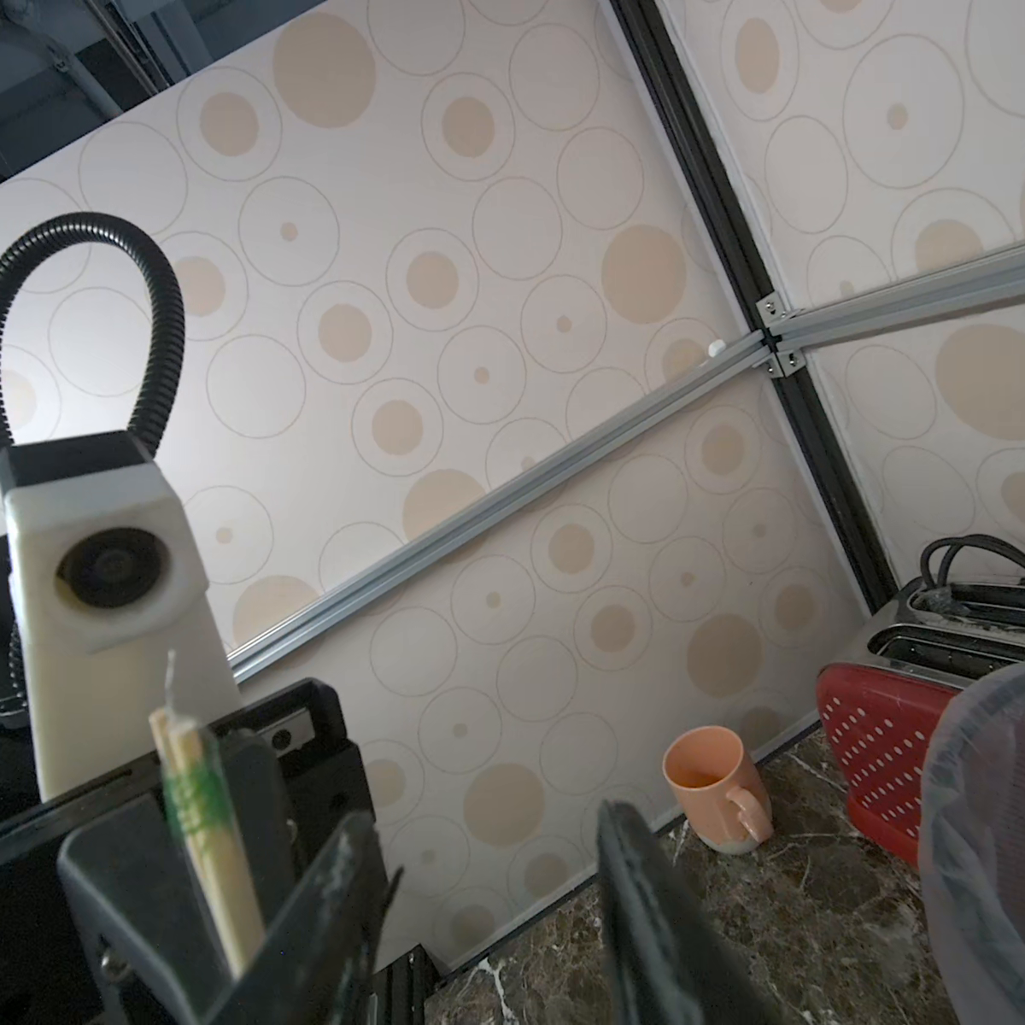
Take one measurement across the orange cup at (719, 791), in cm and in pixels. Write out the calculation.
Physical size ≈ 8.5 cm
Opposite edges: (684, 810), (758, 771)
Size in pixels = sqrt((758 - 684)^2 + (810 - 771)^2) = 84 px
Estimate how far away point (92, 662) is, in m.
0.14
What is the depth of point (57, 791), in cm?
14.7
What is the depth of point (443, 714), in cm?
70.4
